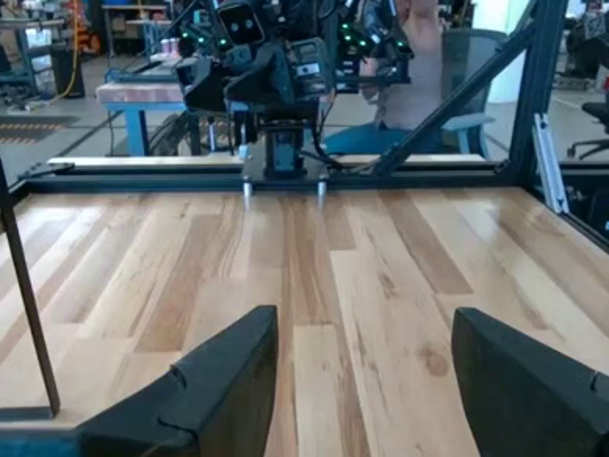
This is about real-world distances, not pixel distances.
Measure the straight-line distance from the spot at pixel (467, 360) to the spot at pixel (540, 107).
72.3 centimetres
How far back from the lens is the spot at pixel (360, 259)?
55.1 centimetres
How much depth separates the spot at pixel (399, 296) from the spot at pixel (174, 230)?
14.4 centimetres
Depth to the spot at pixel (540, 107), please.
71.6 centimetres
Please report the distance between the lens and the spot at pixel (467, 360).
9.5 centimetres
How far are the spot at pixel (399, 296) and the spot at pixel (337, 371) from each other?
12.8 centimetres
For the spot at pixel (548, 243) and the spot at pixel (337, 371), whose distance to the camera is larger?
The spot at pixel (548, 243)
